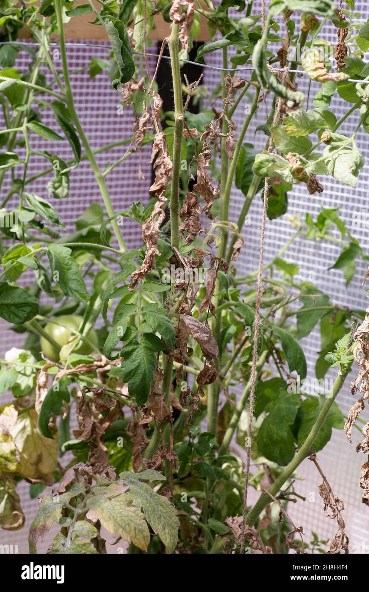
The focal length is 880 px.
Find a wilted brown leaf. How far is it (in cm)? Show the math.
Position in the image: (150, 241)
Edges: (131, 291), (162, 195)
Size in pixels = √((162 − 131)² + (291 − 195)²) = 101 px
Physical size ≈ 11.2 cm
Depth = focal length × physical size ÷ size in pixels = 880 × 11.2 ÷ 101 = 97.6 cm
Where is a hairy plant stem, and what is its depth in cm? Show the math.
Position in the image: (171, 208)
Edges: (150, 457), (179, 27)
Size in pixels = √((179 − 150)² + (457 − 27)²) = 431 px
Physical size ≈ 47.9 cm
Depth = focal length × physical size ÷ size in pixels = 880 × 47.9 ÷ 431 = 97.8 cm
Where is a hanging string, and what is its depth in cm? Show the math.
Position in the image: (257, 323)
Edges: (240, 551), (286, 66)
Size in pixels = √((286 − 240)² + (551 − 66)²) = 487 px
Physical size ≈ 55.5 cm
Depth = focal length × physical size ÷ size in pixels = 880 × 55.5 ÷ 487 = 100.3 cm
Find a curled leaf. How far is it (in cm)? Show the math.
Position in the image: (319, 67)
Edges: (303, 54), (338, 81)
Size in pixels = √((338 − 303)² + (81 − 54)²) = 44 px
Physical size ≈ 4.7 cm
Depth = focal length × physical size ÷ size in pixels = 880 × 4.7 ÷ 44 = 94.0 cm
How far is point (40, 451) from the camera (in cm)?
137.7
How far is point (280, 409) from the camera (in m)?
1.224
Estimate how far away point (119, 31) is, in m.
0.988
